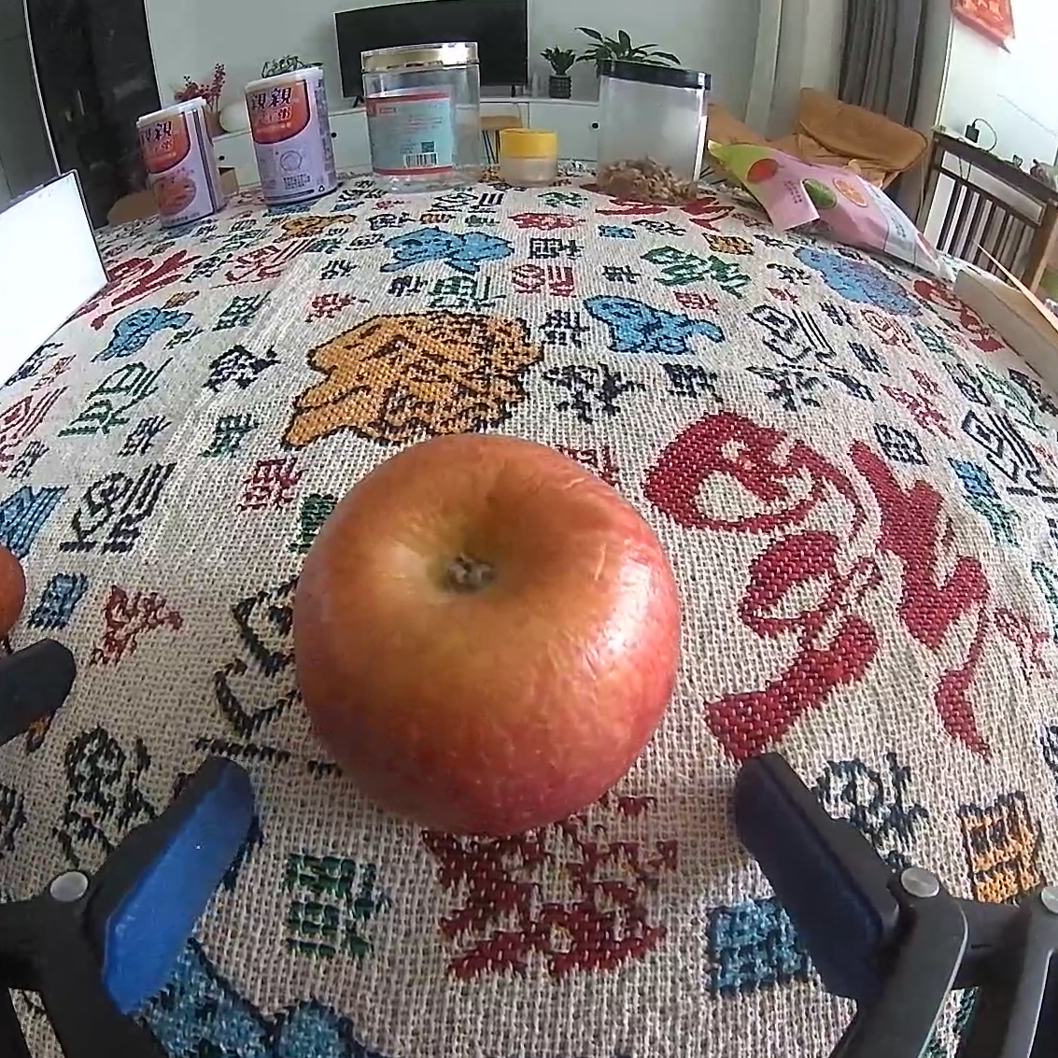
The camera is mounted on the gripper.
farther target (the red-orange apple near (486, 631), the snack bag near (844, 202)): The snack bag
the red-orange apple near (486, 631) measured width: 0.060 m
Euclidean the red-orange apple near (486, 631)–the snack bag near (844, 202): 0.460 m
